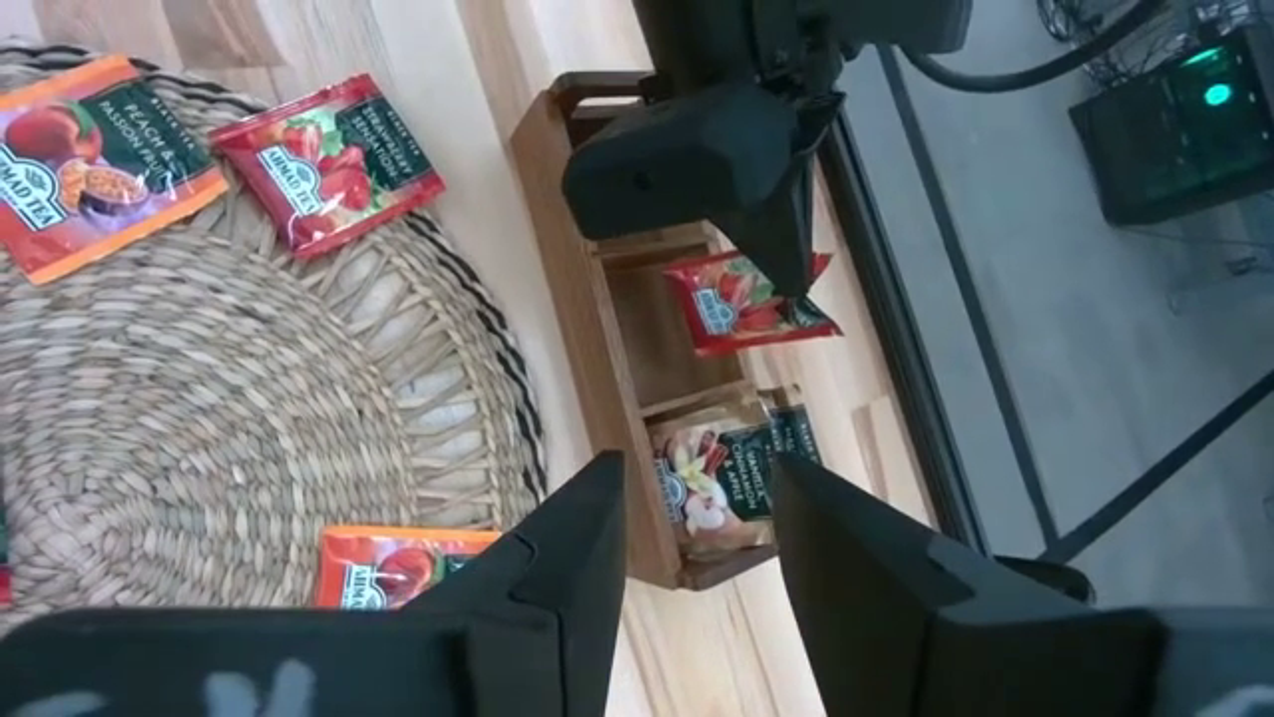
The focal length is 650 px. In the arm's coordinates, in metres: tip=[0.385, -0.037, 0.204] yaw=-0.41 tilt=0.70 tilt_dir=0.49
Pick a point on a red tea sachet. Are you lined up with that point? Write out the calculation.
Red tea sachet: at (325, 152)
Where the gripper would land if lowered straight down: (449, 472)
Error right in the picture ≈ -0.062 m
Error up in the picture ≈ 0.140 m
Picture right, in the arm's axes = (cos(yaw), sin(yaw)) = (cos(-0.41), sin(-0.41)) = (0.917, -0.399)
Picture up, in the arm's axes = (-sin(yaw), cos(yaw)) = (0.399, 0.917)
Move = error right × picture right + error up × picture up = -0.062 × (0.917, -0.399) + 0.140 × (0.399, 0.917) = (-0.001, 0.153) m
New position = tip + move = (0.385, -0.037) + (-0.001, 0.153) = (0.384, 0.116) m
Distance to move = √((-0.001)² + 0.153²) = 0.153 m
Lined up (within 0.02 m)? 0.153 ≥ 0.02, so no
